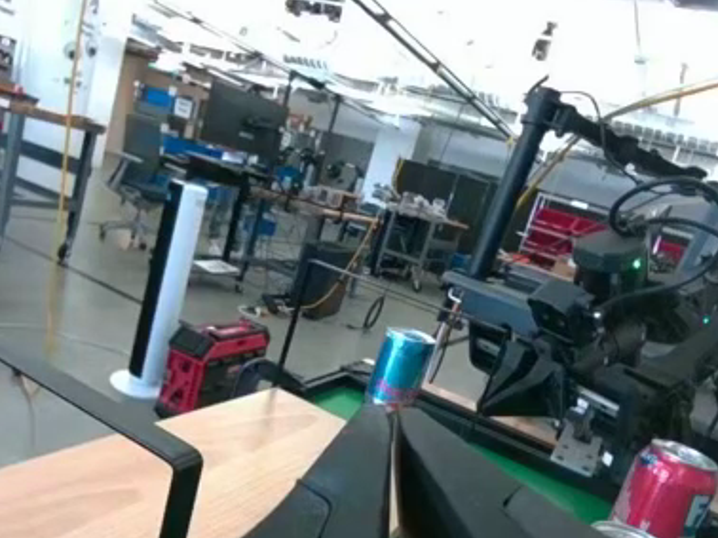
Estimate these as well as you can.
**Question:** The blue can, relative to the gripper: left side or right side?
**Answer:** right

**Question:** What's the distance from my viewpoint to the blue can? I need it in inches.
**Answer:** The camera is 18.8 inches from the blue can.

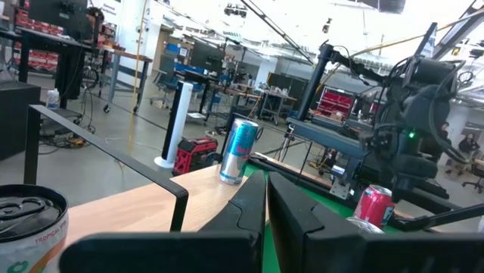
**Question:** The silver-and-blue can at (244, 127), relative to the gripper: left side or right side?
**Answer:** left

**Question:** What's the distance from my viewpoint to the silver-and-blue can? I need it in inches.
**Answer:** The camera is 19.6 inches from the silver-and-blue can.

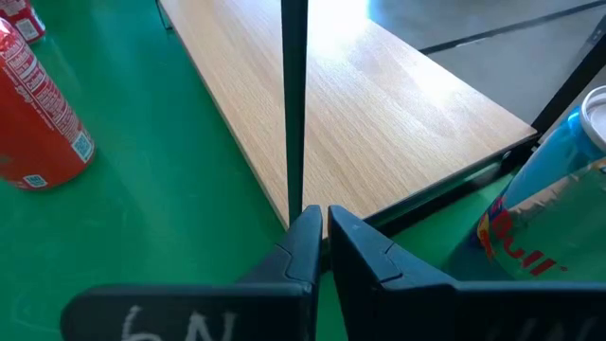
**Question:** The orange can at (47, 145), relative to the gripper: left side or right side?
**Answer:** left

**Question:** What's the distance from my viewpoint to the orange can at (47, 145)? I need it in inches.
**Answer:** The camera is 8.5 inches from the orange can at (47, 145).

